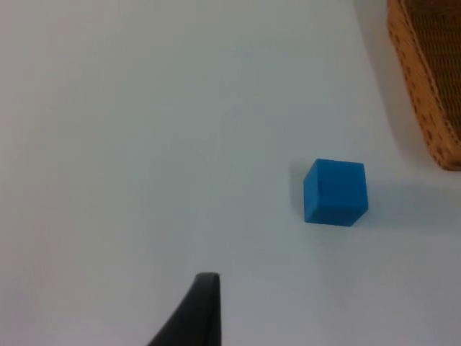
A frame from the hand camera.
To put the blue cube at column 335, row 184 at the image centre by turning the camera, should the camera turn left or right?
right

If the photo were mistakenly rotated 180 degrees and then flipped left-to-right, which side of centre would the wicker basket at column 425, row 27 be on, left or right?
right

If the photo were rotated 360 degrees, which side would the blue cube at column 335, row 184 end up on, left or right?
right

